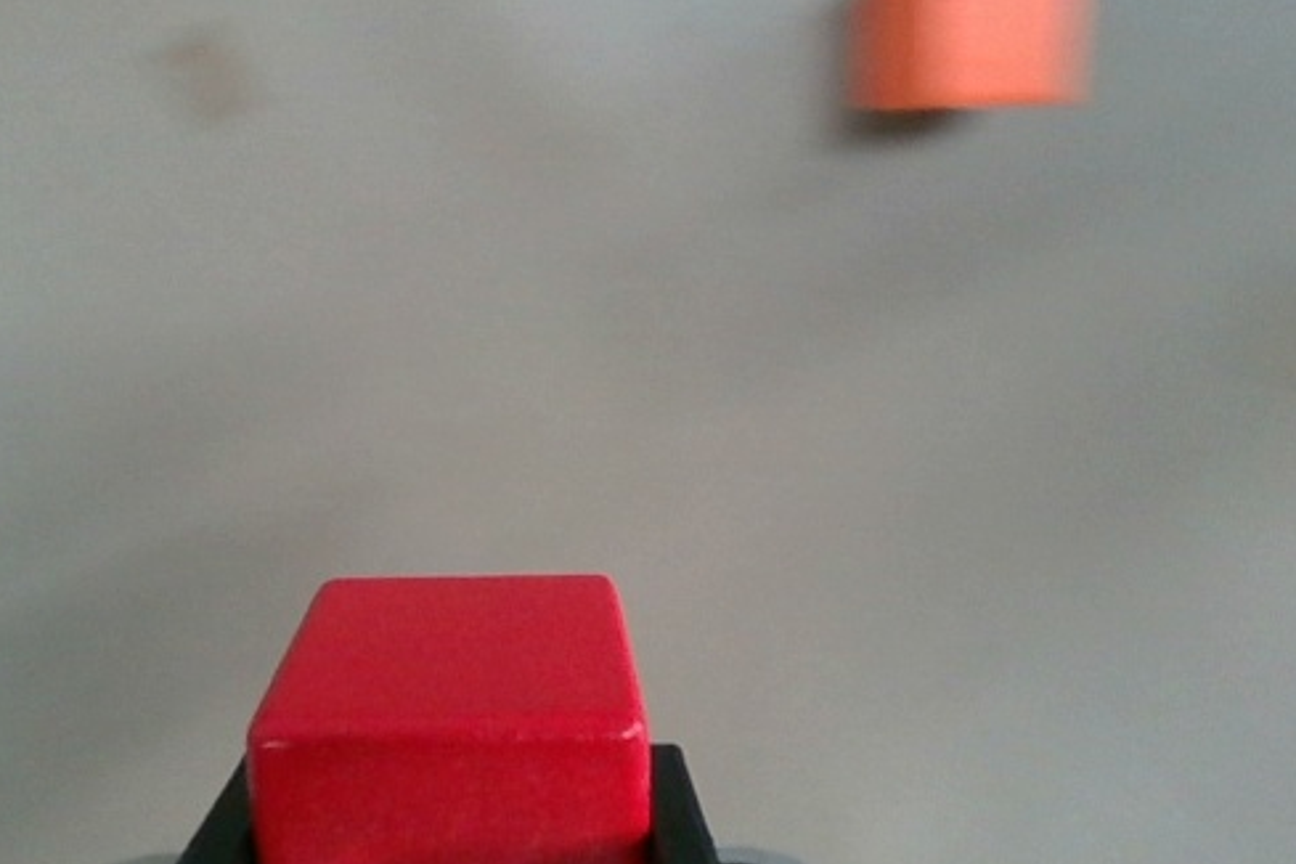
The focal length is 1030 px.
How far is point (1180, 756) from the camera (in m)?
0.490
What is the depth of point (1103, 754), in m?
0.479
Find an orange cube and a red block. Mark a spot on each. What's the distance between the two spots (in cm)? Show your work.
Orange cube: at (960, 27), depth ≈ 33.0 cm
Red block: at (449, 740), depth ≈ 12.2 cm
Offset in the image plane ≈ 22.0 cm
Depth offset = 33.0 - 12.2 = 20.8 cm
Straight-line distance = √(offset in the image plane² + depth offset²) = √(22.0² + 20.8²) = 30.3 cm
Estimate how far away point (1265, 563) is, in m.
0.471
